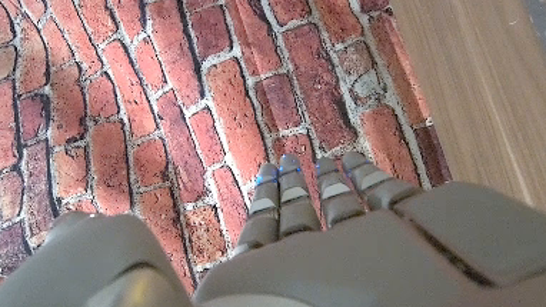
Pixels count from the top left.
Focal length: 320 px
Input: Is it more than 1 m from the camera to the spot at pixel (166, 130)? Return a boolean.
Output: false
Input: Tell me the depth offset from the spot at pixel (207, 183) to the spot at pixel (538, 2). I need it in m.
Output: -0.293 m
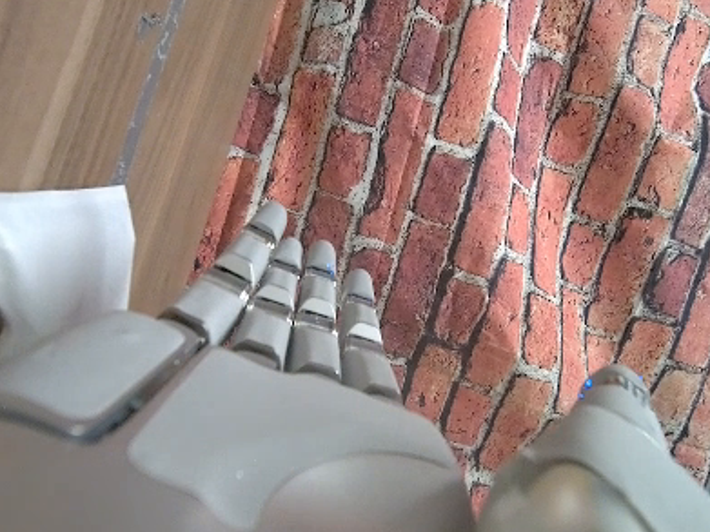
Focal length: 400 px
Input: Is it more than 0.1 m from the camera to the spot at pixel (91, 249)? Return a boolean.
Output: true
